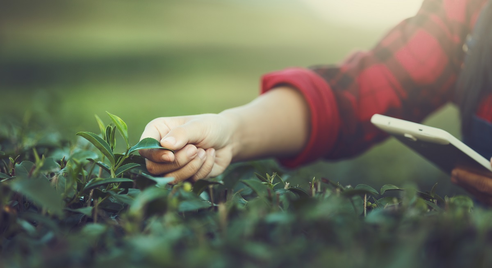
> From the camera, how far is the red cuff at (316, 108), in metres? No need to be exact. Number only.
0.77
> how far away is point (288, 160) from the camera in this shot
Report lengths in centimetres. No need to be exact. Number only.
81
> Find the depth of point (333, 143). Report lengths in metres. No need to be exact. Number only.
0.81
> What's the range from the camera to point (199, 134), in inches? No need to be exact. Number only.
23
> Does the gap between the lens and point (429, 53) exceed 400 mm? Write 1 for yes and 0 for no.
1
